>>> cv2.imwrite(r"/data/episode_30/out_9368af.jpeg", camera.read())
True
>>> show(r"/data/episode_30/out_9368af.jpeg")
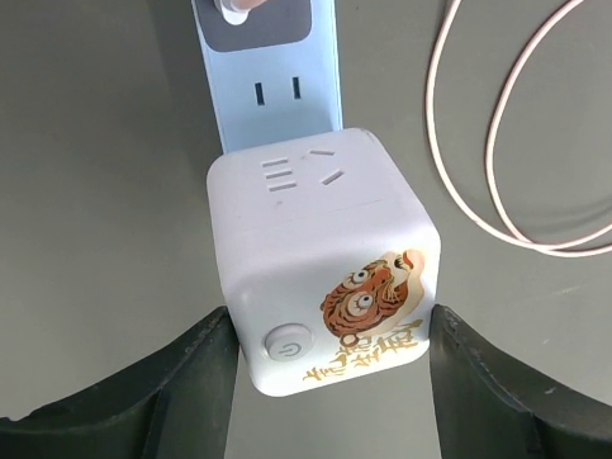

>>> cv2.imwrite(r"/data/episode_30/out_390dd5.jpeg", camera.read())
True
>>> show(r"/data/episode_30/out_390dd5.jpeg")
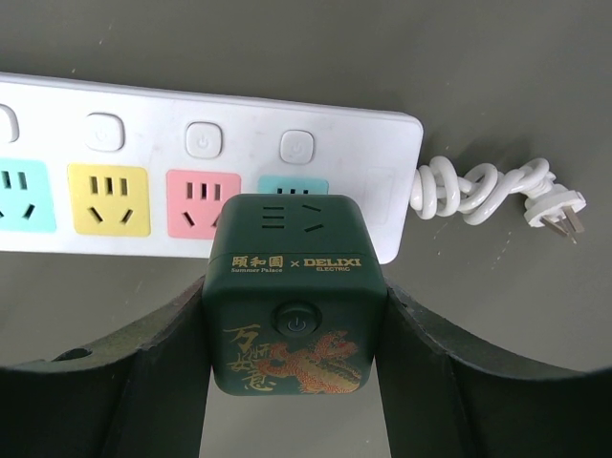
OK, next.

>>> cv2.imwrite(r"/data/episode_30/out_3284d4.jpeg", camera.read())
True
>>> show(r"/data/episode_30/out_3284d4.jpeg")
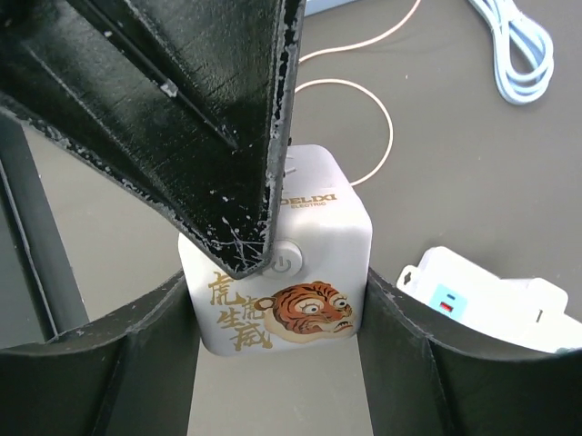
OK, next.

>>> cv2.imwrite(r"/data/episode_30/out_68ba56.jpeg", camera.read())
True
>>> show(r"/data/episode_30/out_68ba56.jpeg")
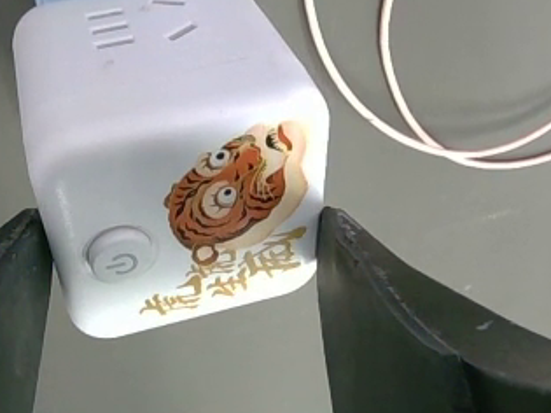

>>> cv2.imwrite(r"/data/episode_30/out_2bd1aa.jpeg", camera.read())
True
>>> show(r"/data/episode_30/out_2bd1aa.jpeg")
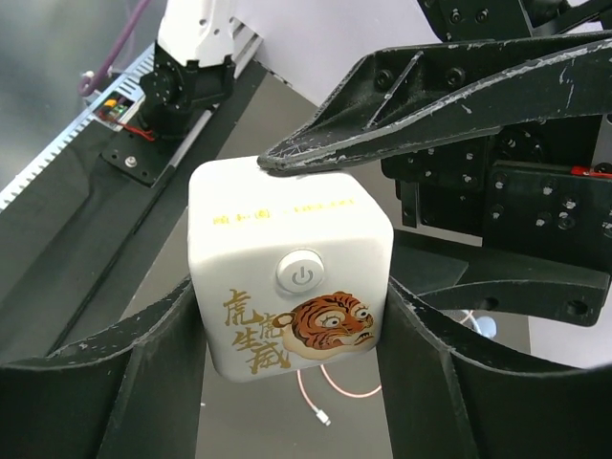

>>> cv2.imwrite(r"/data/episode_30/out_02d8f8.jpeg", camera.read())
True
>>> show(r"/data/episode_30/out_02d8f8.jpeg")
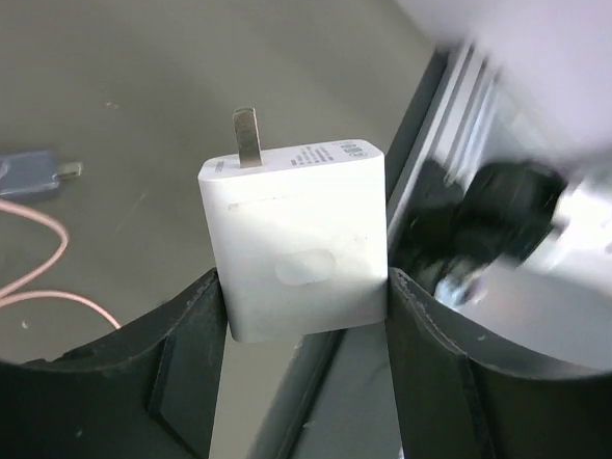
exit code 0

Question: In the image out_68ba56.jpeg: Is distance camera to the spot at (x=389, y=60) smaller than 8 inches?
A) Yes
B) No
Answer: B)

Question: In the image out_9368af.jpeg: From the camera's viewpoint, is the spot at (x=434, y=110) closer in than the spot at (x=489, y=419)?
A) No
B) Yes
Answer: A)

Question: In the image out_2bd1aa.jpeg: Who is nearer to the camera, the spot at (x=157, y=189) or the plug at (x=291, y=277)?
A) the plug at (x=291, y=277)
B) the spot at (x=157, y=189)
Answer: A)

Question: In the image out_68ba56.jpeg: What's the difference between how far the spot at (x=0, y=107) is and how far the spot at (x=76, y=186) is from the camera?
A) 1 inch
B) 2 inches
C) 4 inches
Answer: C)

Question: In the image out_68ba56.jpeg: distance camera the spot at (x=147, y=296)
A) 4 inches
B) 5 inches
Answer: B)

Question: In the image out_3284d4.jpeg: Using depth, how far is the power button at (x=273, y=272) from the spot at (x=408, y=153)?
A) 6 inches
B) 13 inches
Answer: B)

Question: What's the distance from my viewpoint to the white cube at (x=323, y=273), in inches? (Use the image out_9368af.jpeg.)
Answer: 5 inches

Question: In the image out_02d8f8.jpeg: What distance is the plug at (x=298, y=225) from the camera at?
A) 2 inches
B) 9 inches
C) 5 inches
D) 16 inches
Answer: C)

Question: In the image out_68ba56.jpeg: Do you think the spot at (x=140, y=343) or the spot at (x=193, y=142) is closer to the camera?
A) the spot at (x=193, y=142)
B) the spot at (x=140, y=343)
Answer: A)

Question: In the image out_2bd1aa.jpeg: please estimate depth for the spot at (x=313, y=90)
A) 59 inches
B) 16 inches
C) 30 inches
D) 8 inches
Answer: C)

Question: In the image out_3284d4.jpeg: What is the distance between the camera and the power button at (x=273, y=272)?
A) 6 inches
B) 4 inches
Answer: B)

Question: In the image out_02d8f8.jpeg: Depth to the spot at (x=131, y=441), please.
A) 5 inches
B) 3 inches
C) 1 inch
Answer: B)

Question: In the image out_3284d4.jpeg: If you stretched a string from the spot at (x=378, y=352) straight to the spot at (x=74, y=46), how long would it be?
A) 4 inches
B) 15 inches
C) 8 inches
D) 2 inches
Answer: A)

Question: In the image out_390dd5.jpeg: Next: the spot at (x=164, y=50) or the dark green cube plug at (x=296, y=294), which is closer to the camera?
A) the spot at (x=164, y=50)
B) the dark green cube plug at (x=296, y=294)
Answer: B)

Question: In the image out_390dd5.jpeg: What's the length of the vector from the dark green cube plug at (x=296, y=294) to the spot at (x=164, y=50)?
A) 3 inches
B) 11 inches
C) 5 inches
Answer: C)

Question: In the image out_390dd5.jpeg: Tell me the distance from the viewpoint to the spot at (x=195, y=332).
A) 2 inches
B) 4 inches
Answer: B)

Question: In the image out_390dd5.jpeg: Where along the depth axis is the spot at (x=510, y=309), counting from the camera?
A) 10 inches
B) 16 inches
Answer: A)

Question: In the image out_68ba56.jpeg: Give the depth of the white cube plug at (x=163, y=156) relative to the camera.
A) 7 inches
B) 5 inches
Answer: B)

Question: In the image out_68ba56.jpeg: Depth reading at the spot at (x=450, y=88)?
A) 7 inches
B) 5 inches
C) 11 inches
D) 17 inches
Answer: C)

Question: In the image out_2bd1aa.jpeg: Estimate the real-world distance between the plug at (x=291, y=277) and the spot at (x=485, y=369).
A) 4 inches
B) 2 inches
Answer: B)

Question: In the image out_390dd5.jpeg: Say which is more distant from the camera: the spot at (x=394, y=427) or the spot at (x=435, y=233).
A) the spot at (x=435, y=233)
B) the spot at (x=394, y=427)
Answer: A)

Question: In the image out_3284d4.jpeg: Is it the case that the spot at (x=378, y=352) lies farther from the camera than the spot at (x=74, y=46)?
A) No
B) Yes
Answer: B)

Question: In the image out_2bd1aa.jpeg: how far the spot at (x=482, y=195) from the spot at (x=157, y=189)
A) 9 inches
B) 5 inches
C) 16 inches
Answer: C)

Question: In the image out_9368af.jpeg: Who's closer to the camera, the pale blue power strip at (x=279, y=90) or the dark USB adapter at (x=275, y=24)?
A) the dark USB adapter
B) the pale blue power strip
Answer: A)

